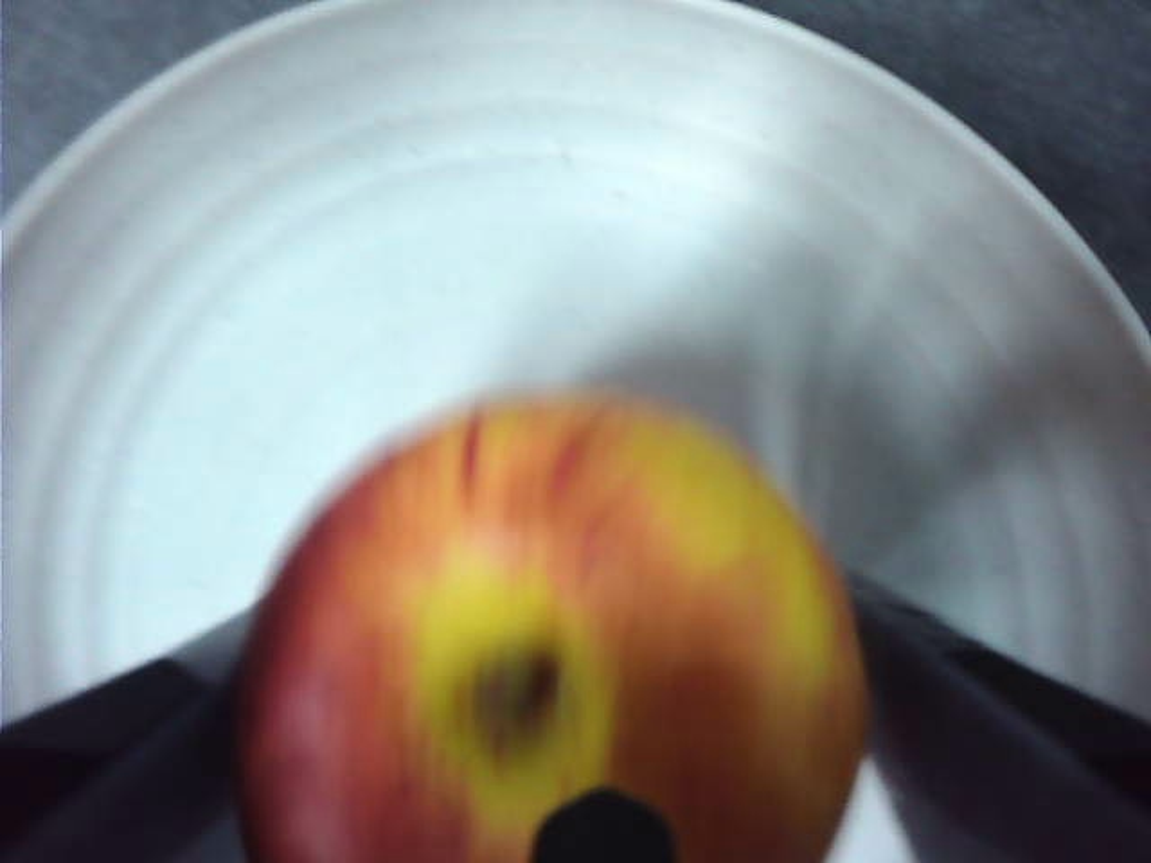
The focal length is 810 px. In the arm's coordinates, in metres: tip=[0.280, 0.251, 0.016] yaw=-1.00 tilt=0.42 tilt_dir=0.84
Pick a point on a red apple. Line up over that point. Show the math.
Red apple: at (549, 648)
Going straight down, the gripper lands at: (589, 585)
Error right in the picture ≈ 0.002 m
Error up in the picture ≈ 0.003 m
Picture right, in the arm's axes = (cos(yaw), sin(yaw)) = (cos(-1.00), sin(-1.00)) = (0.540, -0.841)
Picture up, in the arm's axes = (-sin(yaw), cos(yaw)) = (0.841, 0.540)
Move = error right · picture right + error up · picture up = 0.002 · (0.540, -0.841) + 0.003 · (0.841, 0.540) = (0.004, 0.000) m
New position = tip + move = (0.280, 0.251) + (0.004, 0.000) = (0.284, 0.251) m
Length of the move = √(0.004² + 0.000²) = 0.004 m
Lined up before moving (within 0.02 m)? 0.004 < 0.02, so yes
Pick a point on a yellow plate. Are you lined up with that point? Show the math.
Yellow plate: at (360, 270)
Going straight down, the gripper lands at: (589, 585)
Error right in the picture ≈ -0.039 m
Error up in the picture ≈ 0.051 m
Picture right, in the arm's axes = (cos(yaw), sin(yaw)) = (cos(-1.00), sin(-1.00)) = (0.540, -0.841)
Picture up, in the arm's axes = (-sin(yaw), cos(yaw)) = (0.841, 0.540)
Move = error right · picture right + error up · picture up = -0.039 · (0.540, -0.841) + 0.051 · (0.841, 0.540) = (0.022, 0.060) m
New position = tip + move = (0.280, 0.251) + (0.022, 0.060) = (0.302, 0.311) m
Length of the move = √(0.022² + 0.060²) = 0.064 m
Lined up (within 0.02 m)? 0.064 ≥ 0.02, so no
